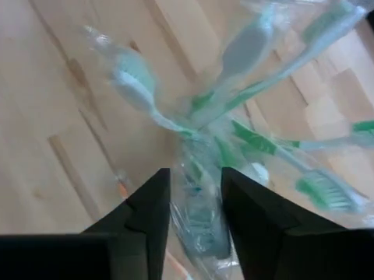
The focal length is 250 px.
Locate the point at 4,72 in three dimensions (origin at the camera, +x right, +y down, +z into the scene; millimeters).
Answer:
(-190, -71, 253)

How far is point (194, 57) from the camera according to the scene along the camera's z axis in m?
0.287

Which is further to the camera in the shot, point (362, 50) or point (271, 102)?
point (362, 50)

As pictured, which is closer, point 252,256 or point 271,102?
point 252,256

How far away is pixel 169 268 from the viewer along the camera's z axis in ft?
0.876

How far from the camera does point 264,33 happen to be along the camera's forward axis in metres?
0.092

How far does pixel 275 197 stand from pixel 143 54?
0.788 feet

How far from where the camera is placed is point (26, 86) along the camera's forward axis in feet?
0.839

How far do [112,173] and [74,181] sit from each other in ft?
0.127

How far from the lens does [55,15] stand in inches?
10.43

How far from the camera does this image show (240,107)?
0.955 feet

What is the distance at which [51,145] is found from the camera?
0.840ft

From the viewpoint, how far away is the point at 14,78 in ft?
0.834

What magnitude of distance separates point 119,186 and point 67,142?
2.81 inches

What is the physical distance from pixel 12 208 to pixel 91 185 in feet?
0.262

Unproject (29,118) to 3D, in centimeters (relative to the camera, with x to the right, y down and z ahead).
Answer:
(-16.2, -2.2, 25.4)

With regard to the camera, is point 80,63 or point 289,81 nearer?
point 80,63
